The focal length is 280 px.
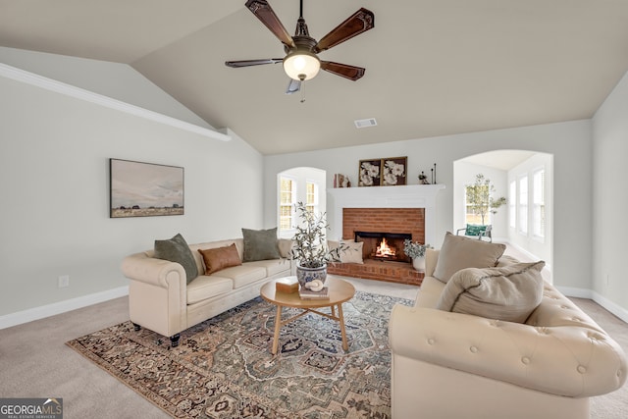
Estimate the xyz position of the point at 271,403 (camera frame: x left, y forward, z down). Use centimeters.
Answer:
(26, 172, 120)

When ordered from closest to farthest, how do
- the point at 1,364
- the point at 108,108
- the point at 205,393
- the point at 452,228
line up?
the point at 205,393 < the point at 1,364 < the point at 108,108 < the point at 452,228

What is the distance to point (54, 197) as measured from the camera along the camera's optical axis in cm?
313

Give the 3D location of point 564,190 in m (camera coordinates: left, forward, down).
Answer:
(-3.41, 3.78, -0.25)

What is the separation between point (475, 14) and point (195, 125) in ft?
13.8

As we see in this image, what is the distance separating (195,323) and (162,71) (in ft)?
11.7

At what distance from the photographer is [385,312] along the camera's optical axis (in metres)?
3.13

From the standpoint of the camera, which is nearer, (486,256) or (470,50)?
(486,256)

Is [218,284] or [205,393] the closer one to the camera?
[205,393]

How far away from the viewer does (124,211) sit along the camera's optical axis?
12.3 ft

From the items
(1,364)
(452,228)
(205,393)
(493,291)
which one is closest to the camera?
(493,291)

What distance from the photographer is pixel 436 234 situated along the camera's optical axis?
4.61 metres

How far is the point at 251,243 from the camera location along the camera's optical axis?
3.82 metres

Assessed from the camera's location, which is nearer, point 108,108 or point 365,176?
point 108,108

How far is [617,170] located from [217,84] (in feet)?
16.6

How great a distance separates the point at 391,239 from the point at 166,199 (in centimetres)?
383

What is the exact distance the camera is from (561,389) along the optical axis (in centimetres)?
107

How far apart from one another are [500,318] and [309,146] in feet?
15.2

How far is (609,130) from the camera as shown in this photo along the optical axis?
3.19 meters

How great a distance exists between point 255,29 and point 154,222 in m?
2.98

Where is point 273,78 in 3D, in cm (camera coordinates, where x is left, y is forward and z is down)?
(56, 380, -179)

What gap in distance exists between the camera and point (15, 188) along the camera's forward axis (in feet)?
9.40

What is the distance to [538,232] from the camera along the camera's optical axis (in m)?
6.29
